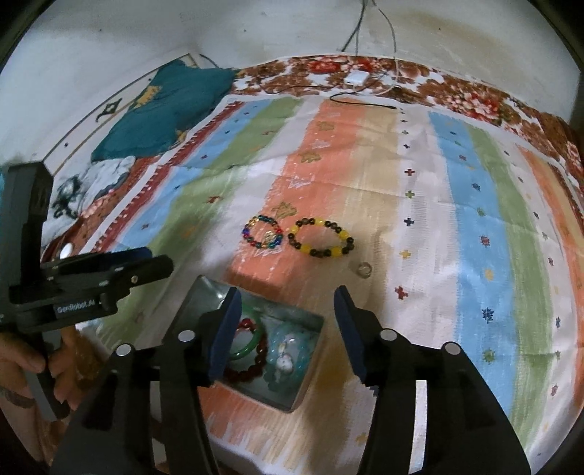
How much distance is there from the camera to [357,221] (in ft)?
1.03

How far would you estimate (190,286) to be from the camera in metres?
0.28

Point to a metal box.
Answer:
(310,365)

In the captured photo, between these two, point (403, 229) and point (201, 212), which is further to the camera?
point (201, 212)

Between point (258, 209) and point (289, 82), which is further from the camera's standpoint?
point (289, 82)

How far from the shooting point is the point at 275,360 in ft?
0.72

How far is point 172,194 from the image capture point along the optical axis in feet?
1.39

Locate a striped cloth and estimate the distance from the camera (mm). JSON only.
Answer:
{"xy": [475, 219], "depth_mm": 273}

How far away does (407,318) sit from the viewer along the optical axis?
219mm

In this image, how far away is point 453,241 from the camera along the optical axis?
0.862 ft

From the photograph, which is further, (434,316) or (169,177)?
(169,177)

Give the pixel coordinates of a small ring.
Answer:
[364,269]

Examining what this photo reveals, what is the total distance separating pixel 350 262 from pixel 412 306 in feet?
0.32

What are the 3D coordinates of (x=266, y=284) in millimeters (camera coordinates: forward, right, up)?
(279, -31, -56)

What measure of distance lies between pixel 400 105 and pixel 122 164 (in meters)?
0.89

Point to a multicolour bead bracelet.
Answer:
[263, 232]

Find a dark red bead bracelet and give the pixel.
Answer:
(245, 373)

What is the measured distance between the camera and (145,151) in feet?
1.83

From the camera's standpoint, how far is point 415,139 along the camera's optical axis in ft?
1.37

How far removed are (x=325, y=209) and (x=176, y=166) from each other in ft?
1.32

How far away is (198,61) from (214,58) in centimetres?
8.6

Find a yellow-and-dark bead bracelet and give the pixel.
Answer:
(321, 238)

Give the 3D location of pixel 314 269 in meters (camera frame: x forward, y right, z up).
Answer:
(0.281, 0.029, -0.038)
